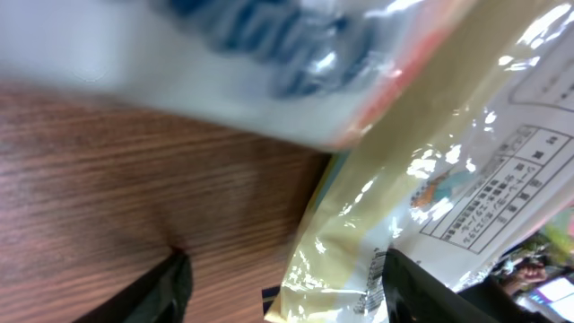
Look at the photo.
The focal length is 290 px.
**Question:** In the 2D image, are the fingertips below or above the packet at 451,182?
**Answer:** Below.

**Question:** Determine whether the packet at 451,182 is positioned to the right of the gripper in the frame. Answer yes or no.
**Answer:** Yes.

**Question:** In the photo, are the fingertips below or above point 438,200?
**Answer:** Below.

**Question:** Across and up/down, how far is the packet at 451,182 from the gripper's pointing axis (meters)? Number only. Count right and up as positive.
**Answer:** (0.06, 0.02)

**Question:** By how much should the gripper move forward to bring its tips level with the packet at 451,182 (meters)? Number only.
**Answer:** 0.02

